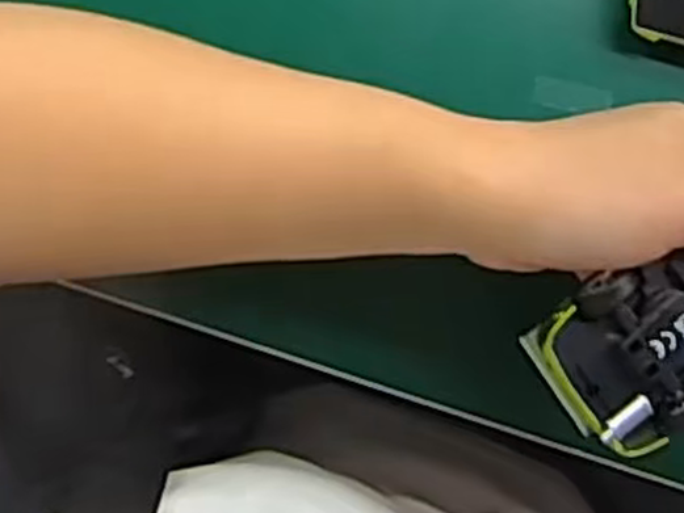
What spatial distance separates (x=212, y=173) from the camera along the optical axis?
12.52 inches

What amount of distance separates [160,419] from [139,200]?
0.139 metres

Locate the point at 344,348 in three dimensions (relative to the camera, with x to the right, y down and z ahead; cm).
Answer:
(0.2, 3.3, 39.3)

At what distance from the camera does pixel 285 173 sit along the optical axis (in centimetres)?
31.9

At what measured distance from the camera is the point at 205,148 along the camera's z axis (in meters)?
0.315

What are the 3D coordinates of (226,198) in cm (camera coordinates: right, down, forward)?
(-3.5, -1.9, 32.1)

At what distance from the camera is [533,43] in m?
0.377

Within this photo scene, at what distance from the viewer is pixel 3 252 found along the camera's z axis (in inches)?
12.37

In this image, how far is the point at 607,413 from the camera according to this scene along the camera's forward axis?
318 mm

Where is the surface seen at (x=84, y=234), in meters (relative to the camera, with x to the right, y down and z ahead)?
(-0.077, -0.008, 0.319)

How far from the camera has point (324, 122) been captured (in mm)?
318

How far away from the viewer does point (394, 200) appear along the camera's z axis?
319mm

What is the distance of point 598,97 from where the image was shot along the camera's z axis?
383mm
